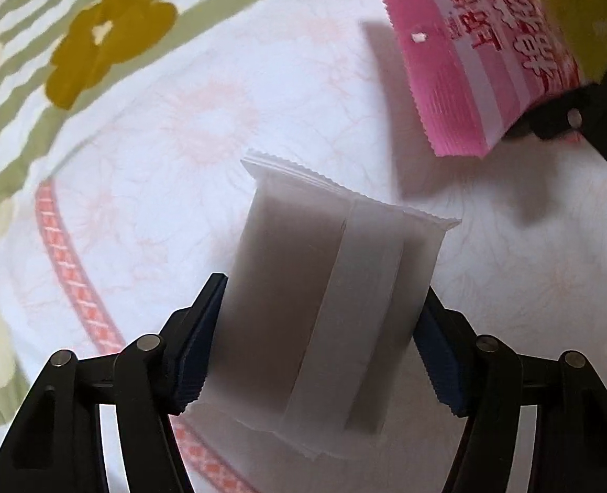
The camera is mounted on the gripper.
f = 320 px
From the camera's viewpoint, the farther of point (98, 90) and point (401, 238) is point (98, 90).
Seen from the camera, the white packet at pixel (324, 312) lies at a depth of 92 millimetres.
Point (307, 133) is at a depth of 151 millimetres.
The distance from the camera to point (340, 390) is 88 millimetres.
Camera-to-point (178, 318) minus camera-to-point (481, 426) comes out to 38 millimetres.
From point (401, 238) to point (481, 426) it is 60 millimetres.
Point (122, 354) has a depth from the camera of 69 millimetres.
